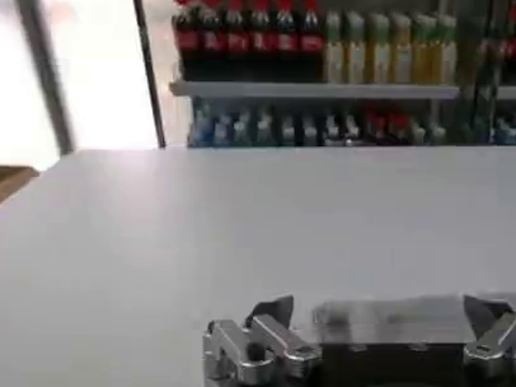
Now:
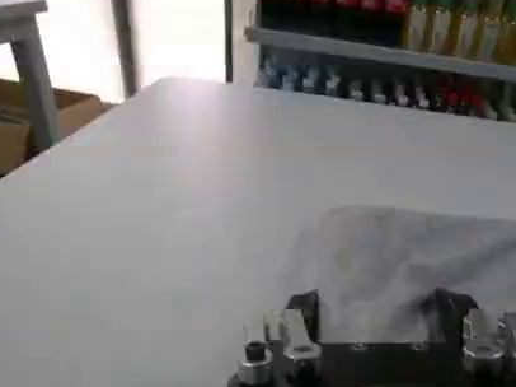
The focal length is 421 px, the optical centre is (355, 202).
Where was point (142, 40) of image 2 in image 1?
[72, 105]
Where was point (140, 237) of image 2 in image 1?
[40, 313]
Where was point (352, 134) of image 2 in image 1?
[256, 180]
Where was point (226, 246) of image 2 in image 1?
[123, 307]
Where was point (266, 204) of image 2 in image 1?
[165, 262]
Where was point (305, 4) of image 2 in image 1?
[225, 54]
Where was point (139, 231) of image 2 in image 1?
[39, 307]
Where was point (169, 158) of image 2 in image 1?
[75, 232]
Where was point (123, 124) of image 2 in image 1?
[31, 205]
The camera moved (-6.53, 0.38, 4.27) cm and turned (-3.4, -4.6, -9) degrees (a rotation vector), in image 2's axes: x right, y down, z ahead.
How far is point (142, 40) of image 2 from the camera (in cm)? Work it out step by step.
Match in image 1: (72, 105)
Lens distortion: small
With the camera's turn undone = (72, 105) rotated by (3.4, 4.6, 9) degrees = (134, 44)
Parallax in x = 134 - 142 = -8 px, too small to triangulate
Depth by eye ≈ 183.6 cm
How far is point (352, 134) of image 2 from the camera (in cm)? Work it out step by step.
Match in image 1: (256, 180)
Lens distortion: small
With the camera's turn undone = (256, 180) rotated by (3.4, 4.6, 9) degrees = (297, 143)
Parallax in x = 297 - 352 = -55 px
Pixels from centre = 297 - 355 = -58 px
Depth = (focal length × move right - pixels from centre × move ahead) / parallax = (421 × (-6.53) - (-58) × 4.27) / (-55) = (-2749.13 - (-247.66)) / (-55) = -2501.47 / (-55) = 45.5 cm
